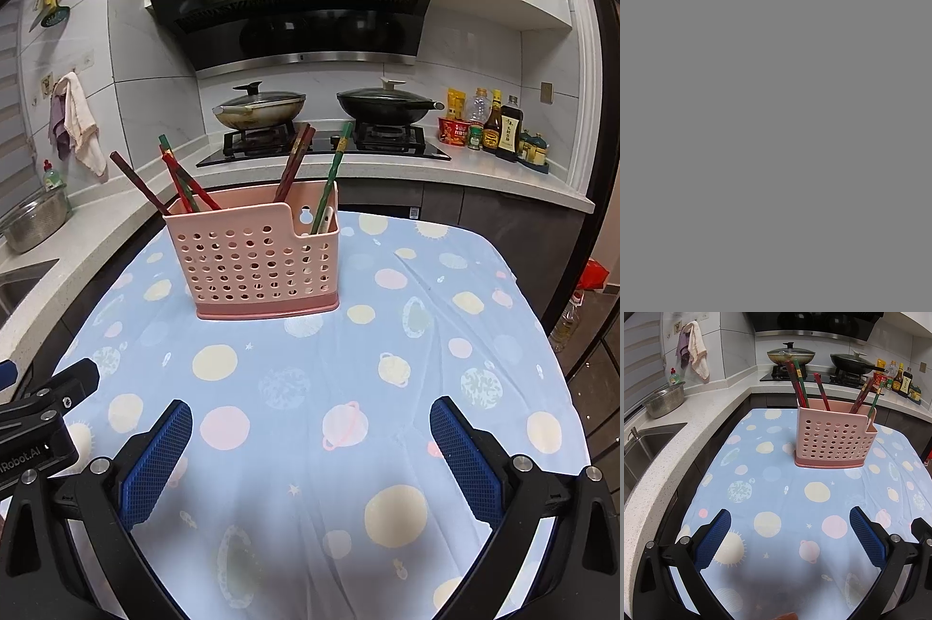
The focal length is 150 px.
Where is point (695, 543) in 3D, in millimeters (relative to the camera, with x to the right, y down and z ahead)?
(-49, 45, 67)

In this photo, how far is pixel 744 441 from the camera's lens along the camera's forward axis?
41.6cm

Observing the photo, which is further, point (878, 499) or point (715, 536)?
point (878, 499)

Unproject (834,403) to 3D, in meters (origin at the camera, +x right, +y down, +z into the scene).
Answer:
(0.123, -0.137, 0.281)

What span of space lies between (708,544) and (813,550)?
190mm

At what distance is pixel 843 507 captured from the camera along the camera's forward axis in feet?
0.85

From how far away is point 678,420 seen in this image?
1.492 ft

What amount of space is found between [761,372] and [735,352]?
0.35 m

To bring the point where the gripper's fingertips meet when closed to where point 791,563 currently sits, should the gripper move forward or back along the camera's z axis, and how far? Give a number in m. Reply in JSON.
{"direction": "forward", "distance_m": 0.064}

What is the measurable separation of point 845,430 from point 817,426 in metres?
0.06

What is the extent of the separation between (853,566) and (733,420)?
59.3cm

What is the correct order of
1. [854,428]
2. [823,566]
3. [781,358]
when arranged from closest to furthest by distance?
[823,566] → [854,428] → [781,358]

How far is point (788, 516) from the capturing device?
0.837 feet

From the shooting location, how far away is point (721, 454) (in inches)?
15.00

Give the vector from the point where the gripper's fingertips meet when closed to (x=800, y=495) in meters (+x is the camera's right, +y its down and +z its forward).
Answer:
(0.035, 0.024, 0.156)

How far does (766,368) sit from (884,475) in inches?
47.94

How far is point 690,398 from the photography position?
2.175 feet

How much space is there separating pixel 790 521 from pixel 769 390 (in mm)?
650

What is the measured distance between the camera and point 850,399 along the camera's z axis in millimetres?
628

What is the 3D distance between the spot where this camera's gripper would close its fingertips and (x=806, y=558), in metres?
0.14

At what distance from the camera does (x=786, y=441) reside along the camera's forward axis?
0.40 metres

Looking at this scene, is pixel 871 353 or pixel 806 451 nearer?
pixel 806 451

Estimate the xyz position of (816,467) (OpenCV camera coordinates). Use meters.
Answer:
(0.090, 0.004, 0.335)

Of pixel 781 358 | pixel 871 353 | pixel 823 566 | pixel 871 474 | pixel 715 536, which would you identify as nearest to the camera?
pixel 715 536

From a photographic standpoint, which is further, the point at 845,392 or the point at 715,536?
the point at 845,392

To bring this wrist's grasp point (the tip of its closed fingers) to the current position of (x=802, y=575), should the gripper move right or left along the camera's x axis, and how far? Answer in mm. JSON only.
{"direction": "right", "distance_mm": 25}

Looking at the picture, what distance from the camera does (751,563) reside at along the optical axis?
0.20 m
